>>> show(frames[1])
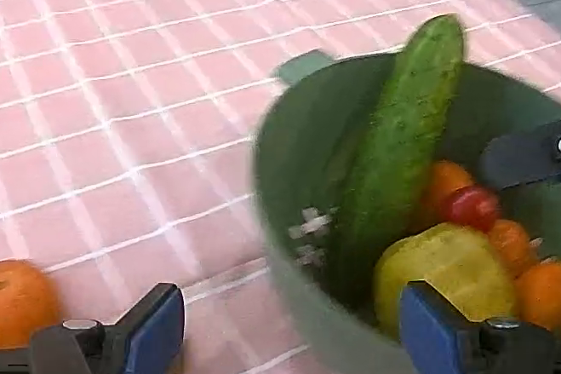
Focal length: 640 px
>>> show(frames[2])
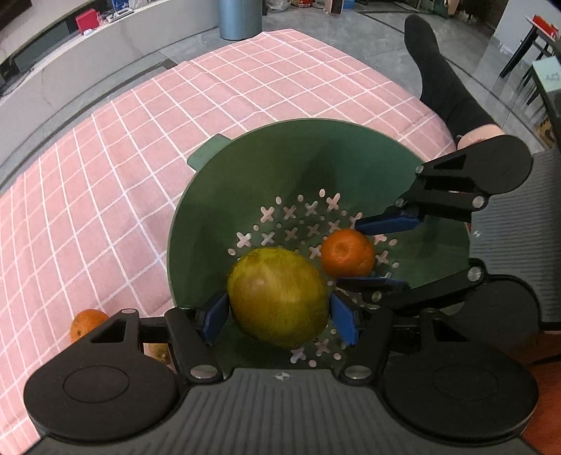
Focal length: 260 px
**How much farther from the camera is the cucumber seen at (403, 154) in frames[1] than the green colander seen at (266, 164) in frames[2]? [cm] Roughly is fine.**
9 cm

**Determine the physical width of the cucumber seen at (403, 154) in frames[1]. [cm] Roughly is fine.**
3 cm

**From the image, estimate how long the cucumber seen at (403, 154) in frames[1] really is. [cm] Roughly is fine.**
13 cm

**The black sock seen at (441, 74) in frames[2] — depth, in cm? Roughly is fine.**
28 cm

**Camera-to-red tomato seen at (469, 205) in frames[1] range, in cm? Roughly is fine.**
29 cm

